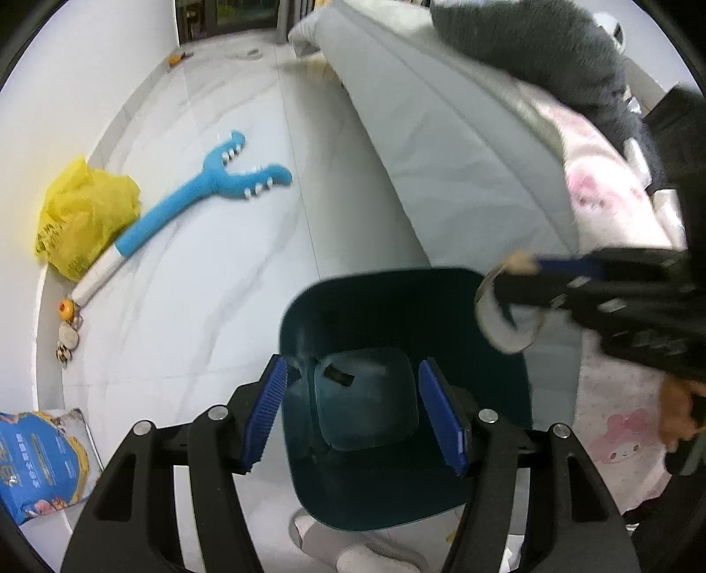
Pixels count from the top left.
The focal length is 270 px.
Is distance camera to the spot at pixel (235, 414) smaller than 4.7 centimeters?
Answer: no
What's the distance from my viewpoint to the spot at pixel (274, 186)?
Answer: 61.9 centimeters
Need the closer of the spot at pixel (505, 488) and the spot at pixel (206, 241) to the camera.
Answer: the spot at pixel (505, 488)
